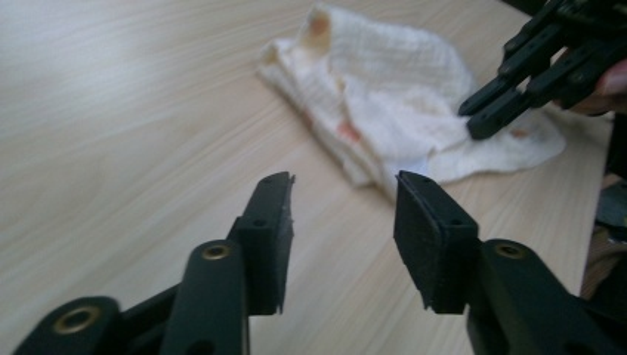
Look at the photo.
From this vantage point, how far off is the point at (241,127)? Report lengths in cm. 21.3 cm
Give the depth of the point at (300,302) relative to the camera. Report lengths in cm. 15.6 cm
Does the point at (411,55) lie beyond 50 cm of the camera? Nope
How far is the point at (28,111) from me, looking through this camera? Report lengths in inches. 7.1 in
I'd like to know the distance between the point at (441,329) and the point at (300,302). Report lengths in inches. 2.9 in
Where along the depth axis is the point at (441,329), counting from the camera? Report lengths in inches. 6.5 in
